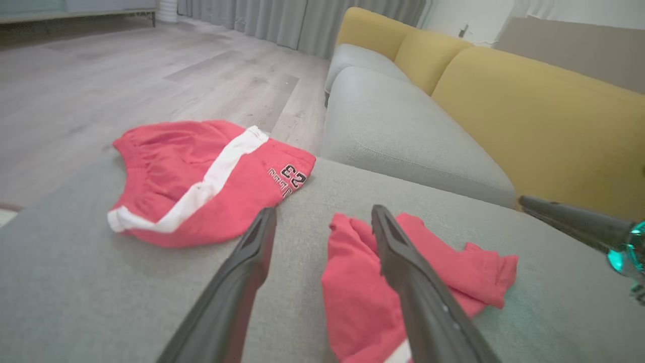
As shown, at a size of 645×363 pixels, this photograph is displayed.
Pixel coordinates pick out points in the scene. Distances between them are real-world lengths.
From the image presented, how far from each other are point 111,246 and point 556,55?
5.677 ft

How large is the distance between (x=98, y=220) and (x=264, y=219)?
0.25m

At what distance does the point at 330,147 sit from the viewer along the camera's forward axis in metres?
0.79

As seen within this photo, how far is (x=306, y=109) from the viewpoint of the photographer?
67.01 inches

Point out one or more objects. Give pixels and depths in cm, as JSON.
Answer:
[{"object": "yellow-backed sofa", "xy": [529, 116], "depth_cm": 80.7}]

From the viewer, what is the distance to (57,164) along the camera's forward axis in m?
0.74

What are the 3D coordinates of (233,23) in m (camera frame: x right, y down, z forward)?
(-1.185, -2.252, 3.215)

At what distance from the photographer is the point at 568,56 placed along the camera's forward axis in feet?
3.42

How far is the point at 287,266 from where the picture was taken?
251 mm

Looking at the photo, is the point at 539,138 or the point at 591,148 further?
the point at 539,138

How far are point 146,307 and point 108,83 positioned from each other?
5.067 ft

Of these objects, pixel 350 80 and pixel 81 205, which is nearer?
pixel 81 205

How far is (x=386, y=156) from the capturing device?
25.87 inches

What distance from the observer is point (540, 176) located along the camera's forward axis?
715 mm

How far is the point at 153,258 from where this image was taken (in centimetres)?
22.3

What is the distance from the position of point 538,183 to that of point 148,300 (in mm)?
953

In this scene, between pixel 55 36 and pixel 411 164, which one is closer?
pixel 411 164

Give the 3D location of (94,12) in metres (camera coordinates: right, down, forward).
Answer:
(-1.617, -1.280, 1.630)
